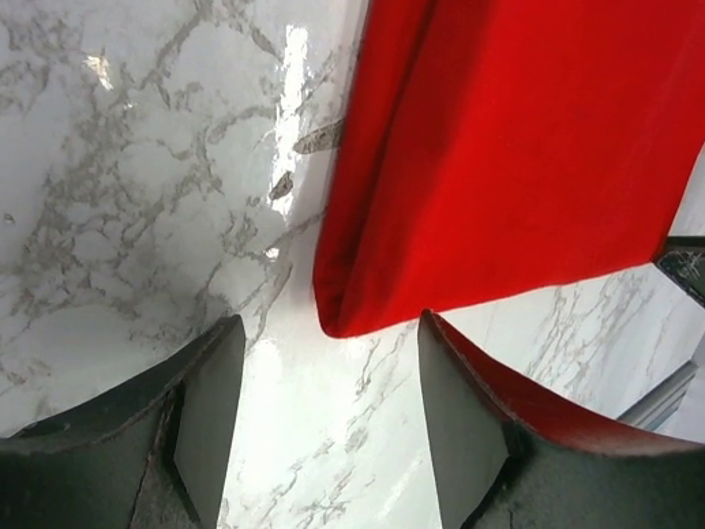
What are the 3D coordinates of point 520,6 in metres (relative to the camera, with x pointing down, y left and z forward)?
(-0.071, -0.046, 0.147)

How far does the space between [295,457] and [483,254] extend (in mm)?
102

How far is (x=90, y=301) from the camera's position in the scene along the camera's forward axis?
120mm

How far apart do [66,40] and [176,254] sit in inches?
2.07

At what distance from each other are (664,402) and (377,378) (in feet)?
2.02

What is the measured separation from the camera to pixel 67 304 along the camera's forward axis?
0.381 ft

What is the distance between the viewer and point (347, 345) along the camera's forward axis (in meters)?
0.19

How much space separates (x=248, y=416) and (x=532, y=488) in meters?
0.12

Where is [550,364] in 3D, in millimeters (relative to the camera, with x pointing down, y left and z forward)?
(63, -124, 341)

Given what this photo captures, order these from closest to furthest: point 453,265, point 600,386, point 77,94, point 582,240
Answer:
point 77,94 < point 453,265 < point 582,240 < point 600,386

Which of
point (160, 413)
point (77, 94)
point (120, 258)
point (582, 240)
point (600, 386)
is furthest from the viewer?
point (600, 386)

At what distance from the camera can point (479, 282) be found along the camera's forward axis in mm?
196

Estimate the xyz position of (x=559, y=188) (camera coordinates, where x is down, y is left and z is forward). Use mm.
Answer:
(-29, -80, 209)

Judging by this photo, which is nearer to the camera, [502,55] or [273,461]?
[502,55]

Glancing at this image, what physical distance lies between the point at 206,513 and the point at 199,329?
5.2cm

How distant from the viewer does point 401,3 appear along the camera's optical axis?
0.441 feet

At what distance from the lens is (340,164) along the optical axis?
0.15 m

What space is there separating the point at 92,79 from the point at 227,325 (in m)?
0.06

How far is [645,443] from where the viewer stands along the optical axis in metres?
0.06

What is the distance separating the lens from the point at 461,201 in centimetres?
16.7

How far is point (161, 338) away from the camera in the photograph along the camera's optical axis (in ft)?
0.45

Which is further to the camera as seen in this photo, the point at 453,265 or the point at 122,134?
the point at 453,265

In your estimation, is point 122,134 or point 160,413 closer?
point 160,413
